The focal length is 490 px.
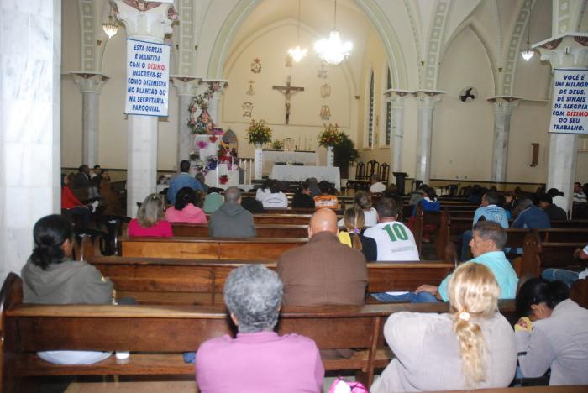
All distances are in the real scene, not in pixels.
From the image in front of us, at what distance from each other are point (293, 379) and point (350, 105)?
78.4 ft

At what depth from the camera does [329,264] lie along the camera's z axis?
310cm

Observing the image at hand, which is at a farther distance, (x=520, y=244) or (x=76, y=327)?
(x=520, y=244)

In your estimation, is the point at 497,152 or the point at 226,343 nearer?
the point at 226,343

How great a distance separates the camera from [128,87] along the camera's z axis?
7.77 meters

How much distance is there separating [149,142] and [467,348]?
7.82 metres

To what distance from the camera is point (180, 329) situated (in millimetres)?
2715

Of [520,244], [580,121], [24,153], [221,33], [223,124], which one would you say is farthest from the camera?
[223,124]

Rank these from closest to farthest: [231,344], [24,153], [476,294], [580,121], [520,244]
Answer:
[231,344]
[476,294]
[24,153]
[520,244]
[580,121]

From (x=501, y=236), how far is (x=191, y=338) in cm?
226

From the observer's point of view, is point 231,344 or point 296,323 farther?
point 296,323

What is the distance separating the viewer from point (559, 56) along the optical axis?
33.6 ft

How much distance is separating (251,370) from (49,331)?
1.47 metres

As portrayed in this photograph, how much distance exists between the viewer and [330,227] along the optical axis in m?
3.35

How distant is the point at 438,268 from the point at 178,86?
13.6m

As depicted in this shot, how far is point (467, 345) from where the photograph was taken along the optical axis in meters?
2.05

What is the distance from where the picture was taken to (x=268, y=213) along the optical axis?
310 inches

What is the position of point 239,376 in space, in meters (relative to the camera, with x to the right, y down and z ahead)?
(-0.19, 0.63, 1.74)

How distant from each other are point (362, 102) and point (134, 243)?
818 inches

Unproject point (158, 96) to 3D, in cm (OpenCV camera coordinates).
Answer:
(-218, -162, 796)

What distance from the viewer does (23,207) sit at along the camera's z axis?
168 inches

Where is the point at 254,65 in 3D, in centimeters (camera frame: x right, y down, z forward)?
(-194, -639, 2402)

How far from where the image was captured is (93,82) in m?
16.2
